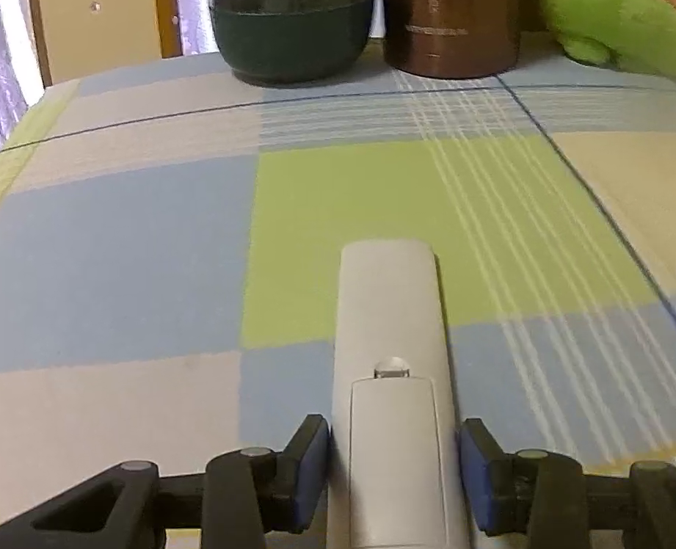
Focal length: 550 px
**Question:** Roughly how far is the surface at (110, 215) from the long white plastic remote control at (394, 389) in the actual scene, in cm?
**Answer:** approximately 19.3 cm

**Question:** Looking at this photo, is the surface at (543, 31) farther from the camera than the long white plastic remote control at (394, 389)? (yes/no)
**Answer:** yes

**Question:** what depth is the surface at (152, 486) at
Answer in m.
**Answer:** approximately 0.088 m

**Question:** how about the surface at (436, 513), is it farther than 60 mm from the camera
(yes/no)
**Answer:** yes

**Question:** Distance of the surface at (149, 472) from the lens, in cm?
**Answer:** approximately 9.2 cm

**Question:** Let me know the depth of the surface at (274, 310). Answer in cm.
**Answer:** approximately 21.5 cm

